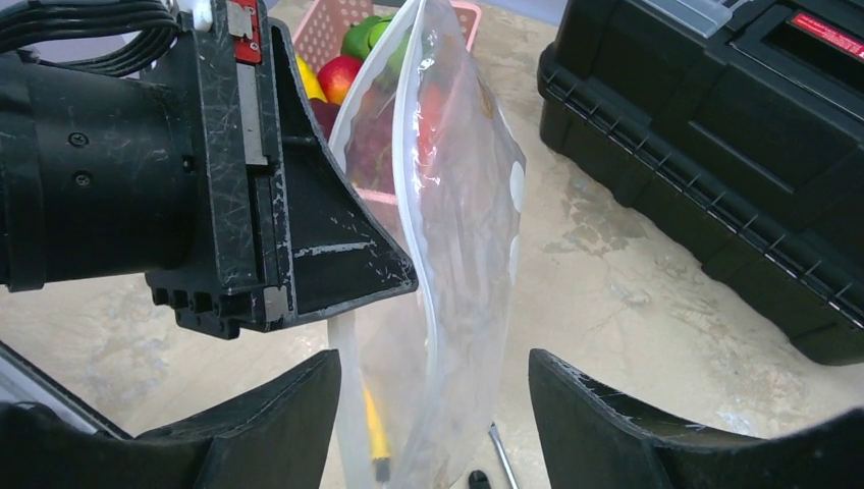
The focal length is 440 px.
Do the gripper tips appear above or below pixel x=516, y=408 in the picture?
above

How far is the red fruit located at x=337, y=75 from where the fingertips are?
~44.4 cm

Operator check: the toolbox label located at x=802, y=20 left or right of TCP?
right

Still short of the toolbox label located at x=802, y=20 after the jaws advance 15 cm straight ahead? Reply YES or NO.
YES

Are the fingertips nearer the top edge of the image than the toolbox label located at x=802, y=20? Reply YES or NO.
NO

